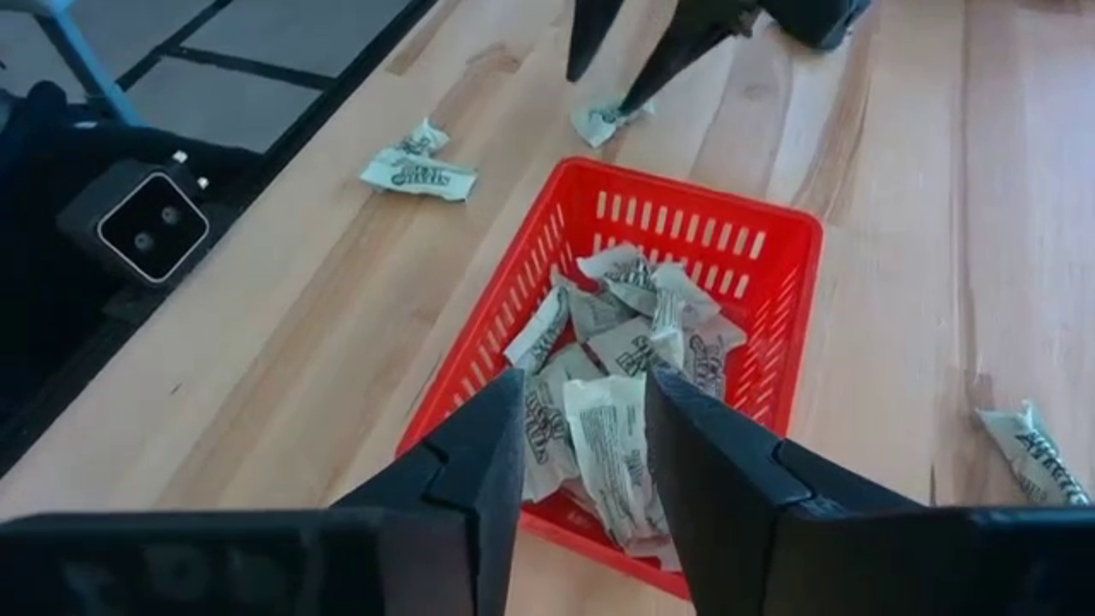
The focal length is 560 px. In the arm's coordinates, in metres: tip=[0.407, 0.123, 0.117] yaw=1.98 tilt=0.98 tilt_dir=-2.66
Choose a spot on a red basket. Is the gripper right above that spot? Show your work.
Red basket: pixel (743, 242)
Where the gripper would land: (606, 536)
Error right in the picture ≈ 0.066 m
Error up in the picture ≈ 0.114 m
Picture right, in the arm's axes = (cos(yaw), sin(yaw)) = (cos(1.98), sin(1.98)) = (-0.398, 0.917)
Picture up, in the arm's axes = (-sin(yaw), cos(yaw)) = (-0.917, -0.398)
Move = error right × picture right + error up × picture up = 0.066 × (-0.398, 0.917) + 0.114 × (-0.917, -0.398) = (-0.131, 0.015) m
Goal = tip + move = (0.407, 0.123) + (-0.131, 0.015) = (0.276, 0.138) m
Length of the move = √((-0.131)² + 0.015²) = 0.132 m
Lined up (within 0.02 m)? 0.132 ≥ 0.02, so no
